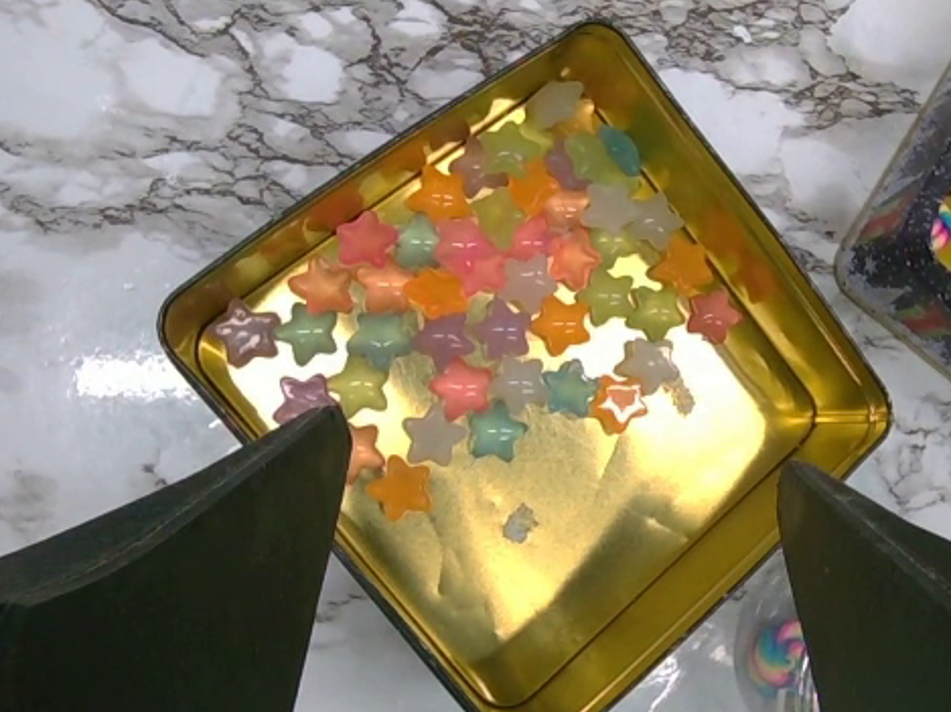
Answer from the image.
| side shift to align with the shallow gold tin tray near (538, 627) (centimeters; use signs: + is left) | +1 |
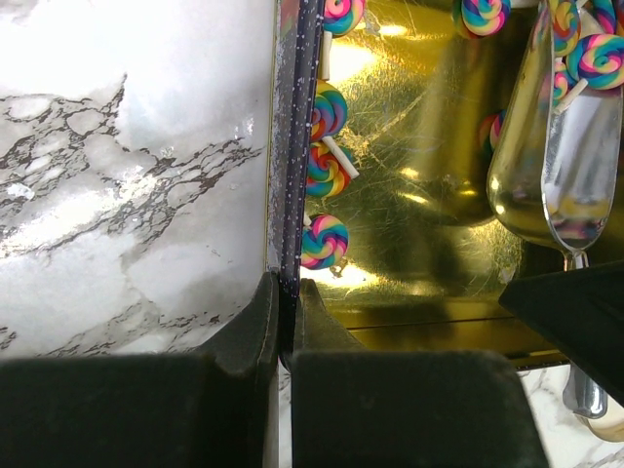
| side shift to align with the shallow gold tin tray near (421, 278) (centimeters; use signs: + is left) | -6 |
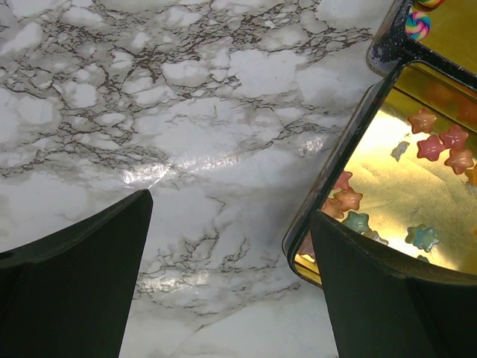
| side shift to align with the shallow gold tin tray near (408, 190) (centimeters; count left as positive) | -15 |
